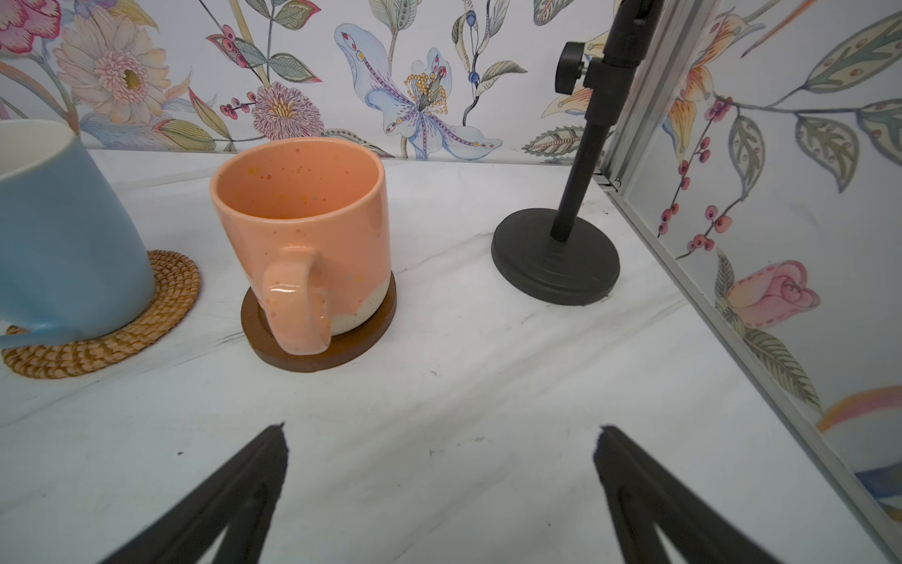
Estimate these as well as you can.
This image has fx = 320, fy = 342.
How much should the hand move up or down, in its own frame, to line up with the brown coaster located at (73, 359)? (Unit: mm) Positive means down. 45
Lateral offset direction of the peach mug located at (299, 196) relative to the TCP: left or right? left
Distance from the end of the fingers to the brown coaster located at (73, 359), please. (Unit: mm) 247
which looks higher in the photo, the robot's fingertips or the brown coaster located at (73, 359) the brown coaster located at (73, 359)
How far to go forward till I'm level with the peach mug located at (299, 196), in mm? 152
